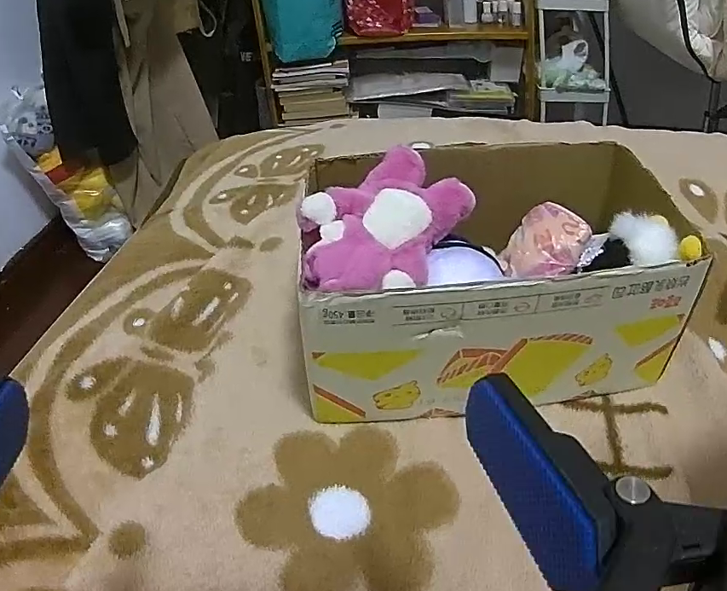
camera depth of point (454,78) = 1265 millimetres
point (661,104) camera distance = 1430 millimetres
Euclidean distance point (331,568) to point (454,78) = 1258 millimetres
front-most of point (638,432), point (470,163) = Point (638,432)
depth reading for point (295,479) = 287 millimetres
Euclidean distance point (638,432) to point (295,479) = 217 millimetres
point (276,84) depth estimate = 1197 millimetres
